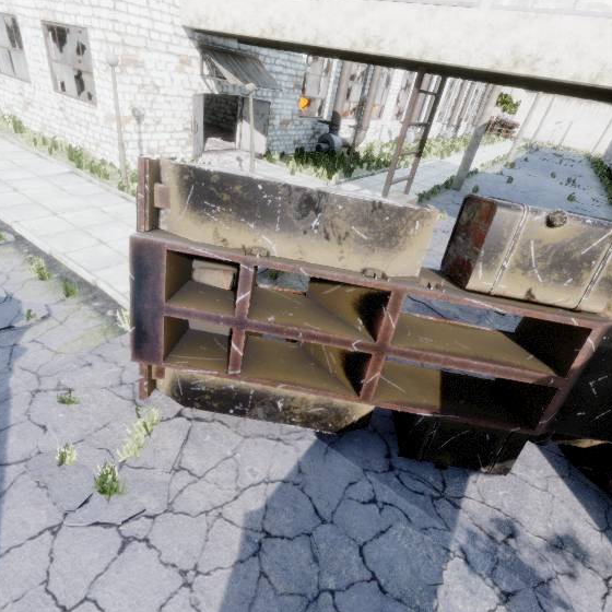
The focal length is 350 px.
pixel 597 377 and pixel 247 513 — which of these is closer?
pixel 247 513

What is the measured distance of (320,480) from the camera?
3.99 meters

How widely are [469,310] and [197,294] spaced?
6.41 metres

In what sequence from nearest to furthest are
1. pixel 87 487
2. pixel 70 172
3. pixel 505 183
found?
pixel 87 487
pixel 70 172
pixel 505 183

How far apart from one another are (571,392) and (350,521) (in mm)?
2737

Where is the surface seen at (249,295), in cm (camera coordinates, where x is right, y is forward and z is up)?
(-56, 342, 10)

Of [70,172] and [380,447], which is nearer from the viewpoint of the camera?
[380,447]

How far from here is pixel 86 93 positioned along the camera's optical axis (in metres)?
19.8

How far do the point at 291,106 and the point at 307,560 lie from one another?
19.6 metres

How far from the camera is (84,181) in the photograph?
1057 centimetres

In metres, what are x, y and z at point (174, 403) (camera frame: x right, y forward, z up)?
(-1.70, 4.44, -1.26)

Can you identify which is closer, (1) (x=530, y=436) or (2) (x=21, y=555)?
(2) (x=21, y=555)

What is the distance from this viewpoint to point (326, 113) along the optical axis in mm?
21014

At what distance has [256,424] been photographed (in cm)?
444

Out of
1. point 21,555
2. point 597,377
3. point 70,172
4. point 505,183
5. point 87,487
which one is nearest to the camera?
point 21,555

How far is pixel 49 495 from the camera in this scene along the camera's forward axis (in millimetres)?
3241

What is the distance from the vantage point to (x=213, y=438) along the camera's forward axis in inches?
164

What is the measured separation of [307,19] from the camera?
9467mm

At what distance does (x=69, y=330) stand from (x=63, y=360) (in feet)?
2.19

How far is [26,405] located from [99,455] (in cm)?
121

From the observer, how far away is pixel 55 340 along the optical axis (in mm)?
4994

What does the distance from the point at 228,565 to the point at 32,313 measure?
4.69 m

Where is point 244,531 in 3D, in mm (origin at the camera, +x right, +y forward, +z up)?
(-609, 3396, -2216)
